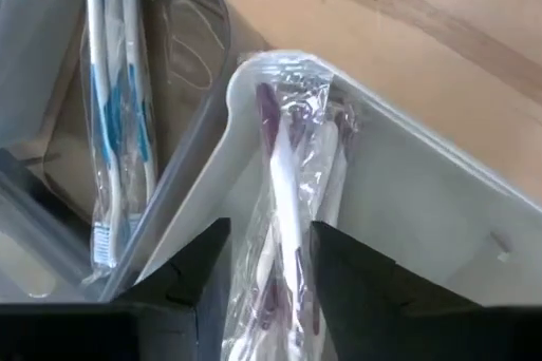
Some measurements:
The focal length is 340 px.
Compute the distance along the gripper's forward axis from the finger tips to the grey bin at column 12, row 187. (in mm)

Around 125 mm forward.

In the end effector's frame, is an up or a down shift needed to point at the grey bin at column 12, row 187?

You'd move down.

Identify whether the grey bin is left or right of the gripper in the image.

The answer is left.

